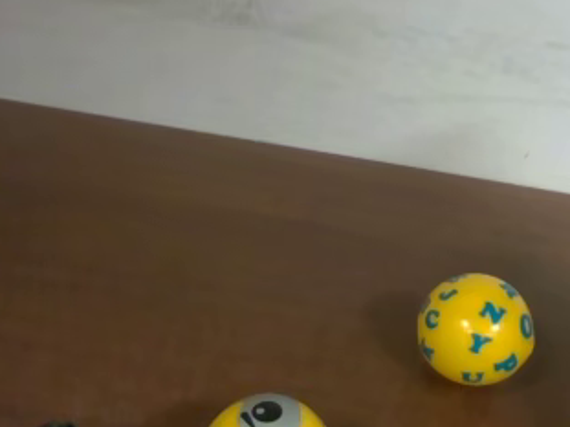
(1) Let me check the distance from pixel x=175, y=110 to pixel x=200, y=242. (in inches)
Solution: 8.9 inches.
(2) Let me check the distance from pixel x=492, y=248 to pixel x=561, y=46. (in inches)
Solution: 8.3 inches.
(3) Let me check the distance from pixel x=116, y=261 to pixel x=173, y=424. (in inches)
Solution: 6.1 inches.
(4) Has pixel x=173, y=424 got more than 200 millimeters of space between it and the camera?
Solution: Yes.
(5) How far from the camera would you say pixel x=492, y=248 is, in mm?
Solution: 483 millimeters.
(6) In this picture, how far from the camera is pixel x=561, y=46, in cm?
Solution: 53.2 centimeters.
